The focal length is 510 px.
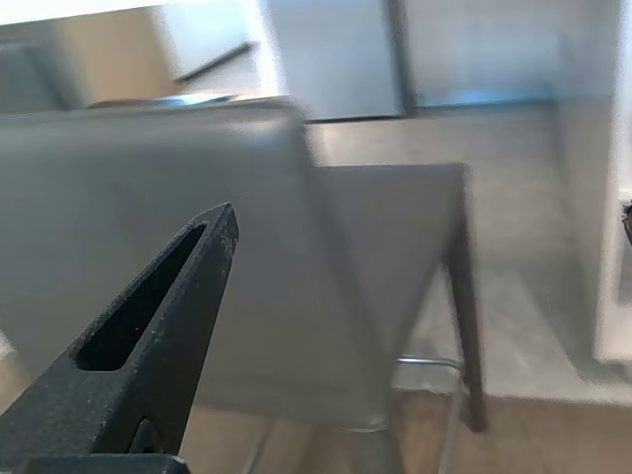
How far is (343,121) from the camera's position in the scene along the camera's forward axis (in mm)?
2547

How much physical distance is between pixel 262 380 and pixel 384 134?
6.628 feet

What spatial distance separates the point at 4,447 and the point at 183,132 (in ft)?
0.798

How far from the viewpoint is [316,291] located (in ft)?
1.055

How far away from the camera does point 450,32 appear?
225.2 centimetres

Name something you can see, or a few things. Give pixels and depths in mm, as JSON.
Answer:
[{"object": "stool backrest", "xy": [105, 246], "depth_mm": 367}]

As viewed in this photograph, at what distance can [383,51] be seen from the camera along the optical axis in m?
2.314

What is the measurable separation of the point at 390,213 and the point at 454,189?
102 mm

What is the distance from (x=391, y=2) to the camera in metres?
2.209

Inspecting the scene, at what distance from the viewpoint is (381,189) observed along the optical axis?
25.65 inches

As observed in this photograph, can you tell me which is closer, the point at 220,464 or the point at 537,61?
the point at 220,464

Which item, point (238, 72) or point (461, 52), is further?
point (238, 72)

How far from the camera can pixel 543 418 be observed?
91.3 centimetres

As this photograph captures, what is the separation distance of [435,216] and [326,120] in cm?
212.1

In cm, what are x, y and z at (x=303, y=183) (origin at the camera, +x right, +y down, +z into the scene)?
(-0.6, -3.0, 28.7)

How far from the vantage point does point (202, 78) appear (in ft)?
12.799

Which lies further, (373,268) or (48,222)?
(373,268)

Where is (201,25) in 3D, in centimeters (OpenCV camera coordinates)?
(-86.4, -163.0, 406.8)
